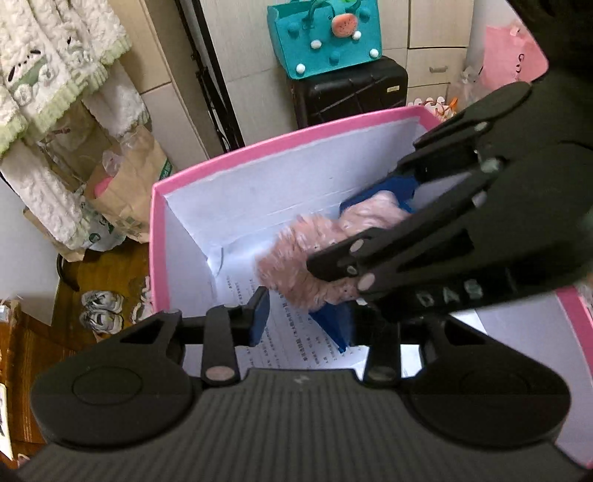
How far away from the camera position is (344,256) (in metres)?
0.124

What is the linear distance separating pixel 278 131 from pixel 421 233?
3.279 feet

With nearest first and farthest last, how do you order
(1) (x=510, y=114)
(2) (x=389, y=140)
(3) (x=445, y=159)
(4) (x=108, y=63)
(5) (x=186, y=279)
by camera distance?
(1) (x=510, y=114)
(3) (x=445, y=159)
(5) (x=186, y=279)
(2) (x=389, y=140)
(4) (x=108, y=63)

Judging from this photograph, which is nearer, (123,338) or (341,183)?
(123,338)

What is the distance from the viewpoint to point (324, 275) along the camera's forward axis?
5.45 inches

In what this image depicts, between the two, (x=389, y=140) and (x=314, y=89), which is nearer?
(x=389, y=140)

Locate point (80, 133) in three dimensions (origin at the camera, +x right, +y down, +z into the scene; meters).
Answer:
(-0.857, -0.372, 0.781)

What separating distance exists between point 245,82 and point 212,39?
0.636 feet

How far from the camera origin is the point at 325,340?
200 mm

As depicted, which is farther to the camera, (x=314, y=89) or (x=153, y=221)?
(x=314, y=89)

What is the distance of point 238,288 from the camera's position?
0.232 m

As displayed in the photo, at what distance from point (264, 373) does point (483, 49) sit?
4.322 ft

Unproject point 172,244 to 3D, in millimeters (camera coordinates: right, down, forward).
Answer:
(-82, 10, 165)

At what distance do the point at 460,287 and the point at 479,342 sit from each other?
3.0 centimetres

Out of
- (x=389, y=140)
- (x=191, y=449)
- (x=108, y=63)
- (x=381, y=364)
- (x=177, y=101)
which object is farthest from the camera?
(x=177, y=101)

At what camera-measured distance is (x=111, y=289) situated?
0.996 meters

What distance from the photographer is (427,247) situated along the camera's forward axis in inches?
2.93

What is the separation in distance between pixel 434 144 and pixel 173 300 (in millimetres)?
165

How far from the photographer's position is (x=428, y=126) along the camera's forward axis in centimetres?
18.2

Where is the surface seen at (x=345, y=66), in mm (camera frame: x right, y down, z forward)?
(133, -465, 690)

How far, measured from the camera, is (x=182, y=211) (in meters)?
0.187

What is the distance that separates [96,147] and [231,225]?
1029mm

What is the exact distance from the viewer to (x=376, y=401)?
0.047 metres
